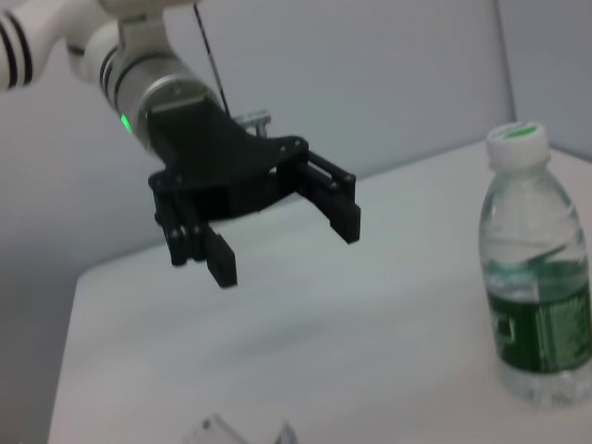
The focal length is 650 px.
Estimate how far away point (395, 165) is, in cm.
87.9
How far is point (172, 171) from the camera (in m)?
0.337
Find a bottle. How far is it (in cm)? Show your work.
Position in the image: (532, 302)
Endpoints: (512, 124), (557, 405)
Size in the image = sqrt((557 - 512)^2 + (405 - 124)^2) = 285 px
Actual size ≈ 18.0 cm
Depth = focal length * actual size / size in the image = 650 * 18.0 / 285 = 41.1 cm
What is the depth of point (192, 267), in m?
0.746
